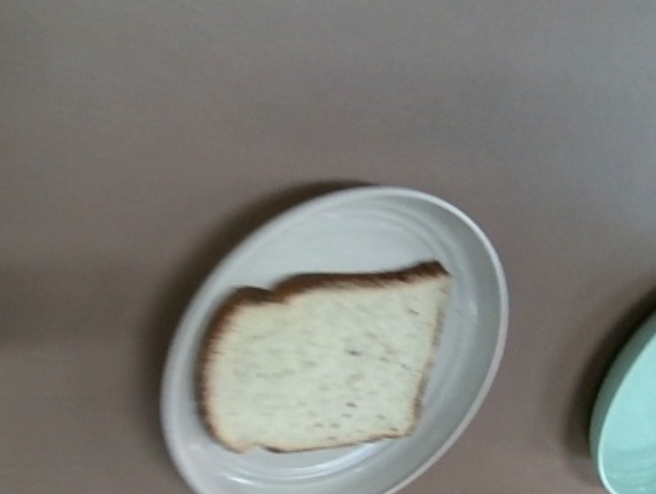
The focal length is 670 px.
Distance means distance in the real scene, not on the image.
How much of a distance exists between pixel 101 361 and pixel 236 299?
71mm

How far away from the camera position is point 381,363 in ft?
1.23

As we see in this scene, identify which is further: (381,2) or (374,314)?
(374,314)

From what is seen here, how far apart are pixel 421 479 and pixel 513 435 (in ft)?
0.25

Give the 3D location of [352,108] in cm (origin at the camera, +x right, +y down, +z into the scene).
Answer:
(1.1, -6.5, 32.6)

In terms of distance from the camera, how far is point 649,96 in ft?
1.36

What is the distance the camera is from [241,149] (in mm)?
306

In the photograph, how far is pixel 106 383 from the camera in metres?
0.31

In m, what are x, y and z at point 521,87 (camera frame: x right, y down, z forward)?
(0.100, -0.082, 0.368)

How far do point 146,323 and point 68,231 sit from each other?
6.0 cm

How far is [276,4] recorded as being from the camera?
0.29 metres

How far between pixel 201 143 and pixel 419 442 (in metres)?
0.23

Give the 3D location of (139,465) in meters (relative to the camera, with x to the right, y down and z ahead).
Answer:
(-0.100, 0.116, 0.340)

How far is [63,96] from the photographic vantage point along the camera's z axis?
0.26 m

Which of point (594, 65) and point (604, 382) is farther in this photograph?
point (604, 382)

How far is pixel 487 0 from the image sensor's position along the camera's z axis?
0.34 m

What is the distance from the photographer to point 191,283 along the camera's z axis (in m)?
0.32

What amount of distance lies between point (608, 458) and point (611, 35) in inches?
12.17

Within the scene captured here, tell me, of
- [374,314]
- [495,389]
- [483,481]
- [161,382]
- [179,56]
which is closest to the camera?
[179,56]

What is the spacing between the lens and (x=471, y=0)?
33.6 cm

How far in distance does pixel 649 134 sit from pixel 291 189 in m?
0.23

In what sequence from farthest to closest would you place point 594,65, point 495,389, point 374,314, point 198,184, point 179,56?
point 495,389, point 594,65, point 374,314, point 198,184, point 179,56

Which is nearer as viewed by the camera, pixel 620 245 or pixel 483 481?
pixel 620 245
